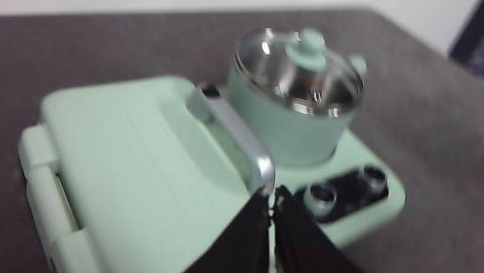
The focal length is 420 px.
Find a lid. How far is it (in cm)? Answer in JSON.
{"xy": [290, 67], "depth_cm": 47.7}
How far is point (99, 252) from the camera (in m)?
0.310
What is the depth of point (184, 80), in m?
0.504
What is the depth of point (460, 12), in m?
1.563
